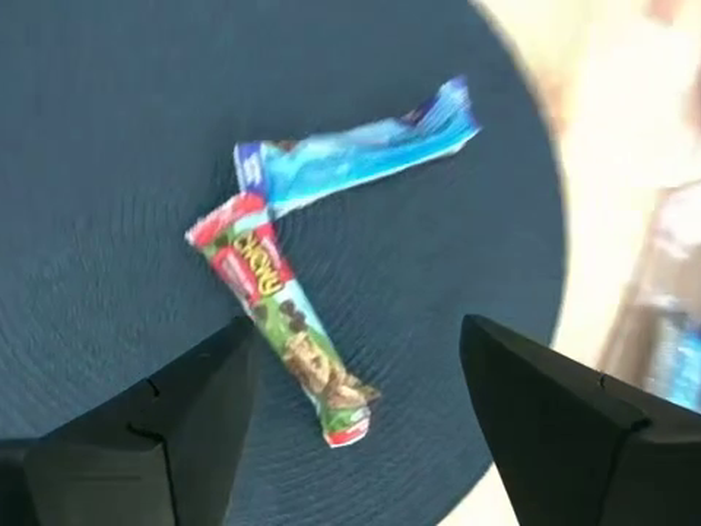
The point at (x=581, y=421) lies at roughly 6.8 cm from the camera.
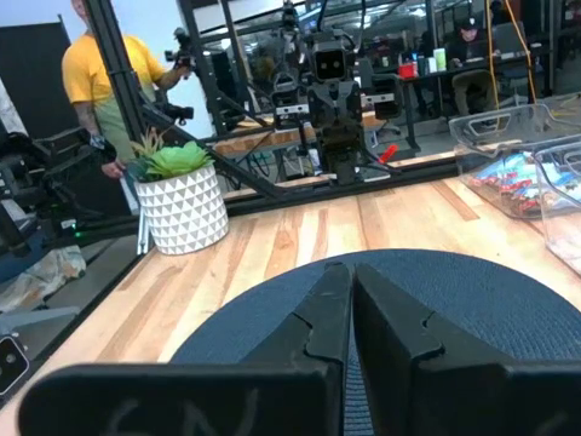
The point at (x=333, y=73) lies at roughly 60.0 cm from the camera.
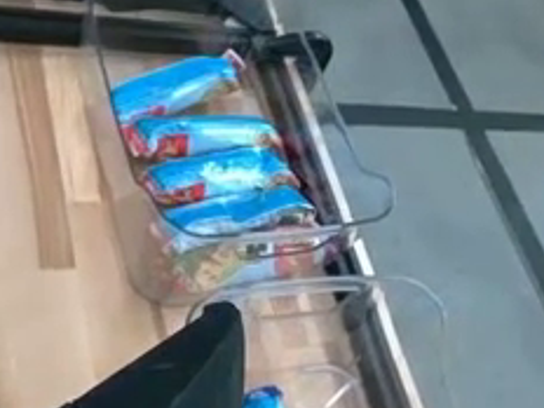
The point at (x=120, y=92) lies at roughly 59.8 cm from the camera.
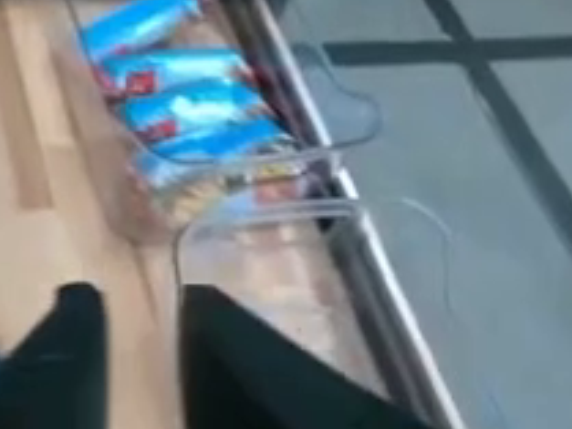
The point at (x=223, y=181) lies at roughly 60.6 cm from the camera.
